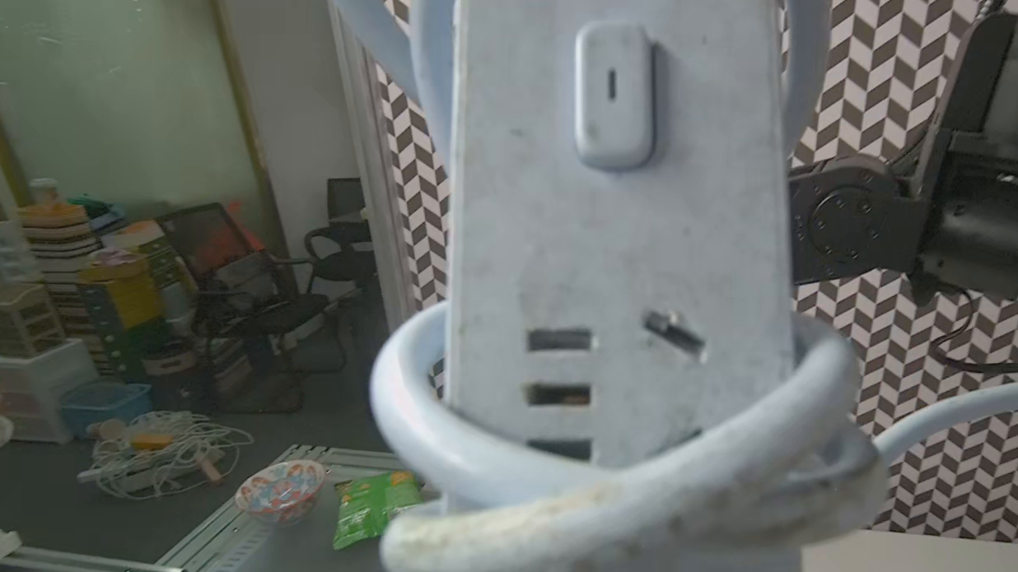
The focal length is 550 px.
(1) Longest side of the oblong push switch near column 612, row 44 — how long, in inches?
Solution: 0.7 inches
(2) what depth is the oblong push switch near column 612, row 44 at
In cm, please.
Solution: 7.1 centimeters
